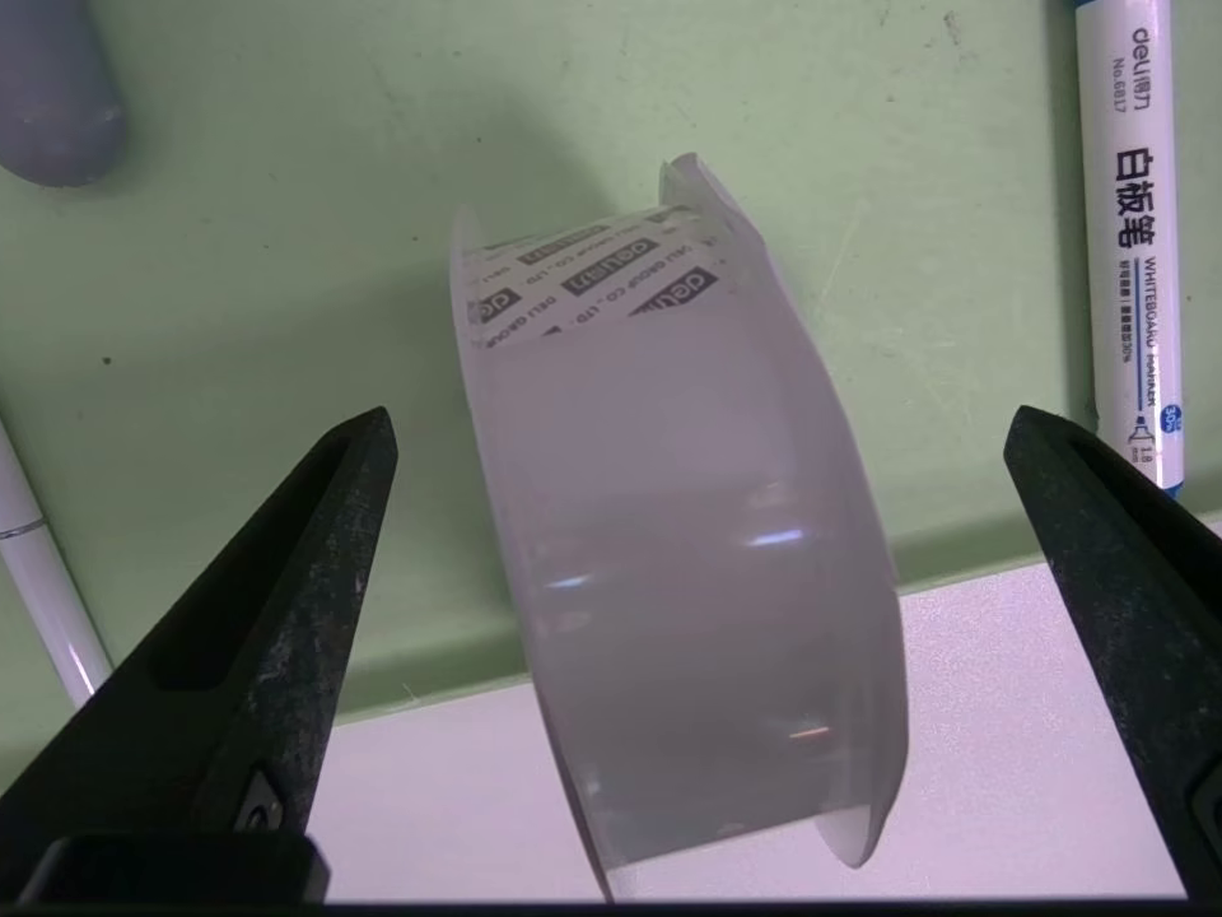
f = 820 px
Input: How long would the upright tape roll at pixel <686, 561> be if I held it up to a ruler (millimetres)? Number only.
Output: 80
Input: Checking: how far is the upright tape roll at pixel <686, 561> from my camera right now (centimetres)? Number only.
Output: 8.3
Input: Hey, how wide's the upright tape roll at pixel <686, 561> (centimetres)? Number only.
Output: 3.8
